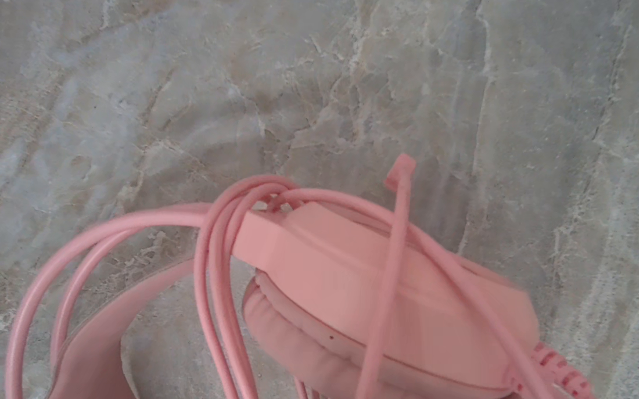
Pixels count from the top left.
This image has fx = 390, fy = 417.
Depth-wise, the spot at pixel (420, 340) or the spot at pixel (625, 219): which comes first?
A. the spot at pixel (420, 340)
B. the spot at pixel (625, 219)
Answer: A. the spot at pixel (420, 340)
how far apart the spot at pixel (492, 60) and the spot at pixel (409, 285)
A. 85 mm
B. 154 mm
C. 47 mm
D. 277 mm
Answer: B. 154 mm
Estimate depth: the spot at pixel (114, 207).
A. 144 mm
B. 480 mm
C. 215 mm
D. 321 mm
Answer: C. 215 mm
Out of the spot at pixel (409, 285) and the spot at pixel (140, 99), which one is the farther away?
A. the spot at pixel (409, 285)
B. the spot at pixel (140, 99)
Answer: B. the spot at pixel (140, 99)
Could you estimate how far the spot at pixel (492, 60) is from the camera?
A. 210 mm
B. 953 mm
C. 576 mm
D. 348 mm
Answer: A. 210 mm
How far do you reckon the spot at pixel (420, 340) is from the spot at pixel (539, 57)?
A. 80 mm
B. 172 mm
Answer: B. 172 mm
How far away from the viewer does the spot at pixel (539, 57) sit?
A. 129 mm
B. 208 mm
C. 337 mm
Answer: B. 208 mm
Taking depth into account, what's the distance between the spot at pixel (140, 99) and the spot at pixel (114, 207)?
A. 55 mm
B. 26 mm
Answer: A. 55 mm
